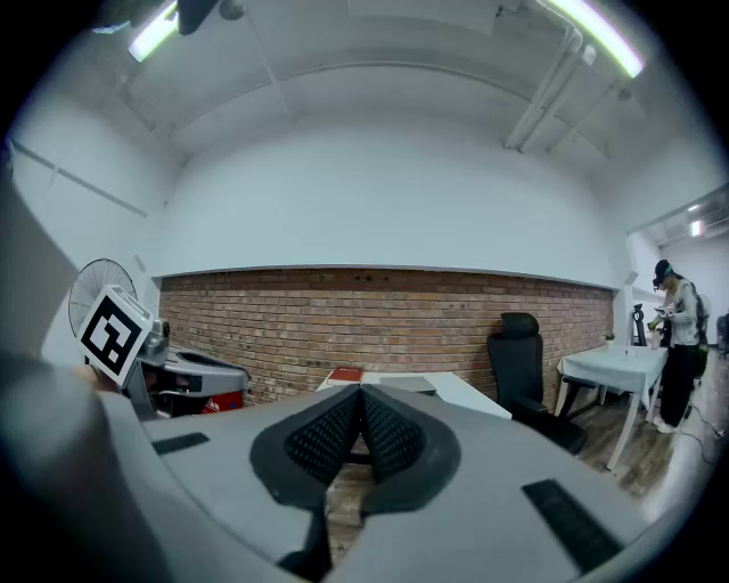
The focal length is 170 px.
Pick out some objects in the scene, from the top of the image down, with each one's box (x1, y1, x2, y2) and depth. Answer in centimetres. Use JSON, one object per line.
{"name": "red book", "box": [327, 367, 363, 385], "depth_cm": 89.0}
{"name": "gray laptop", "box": [379, 376, 440, 399], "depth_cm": 73.1}

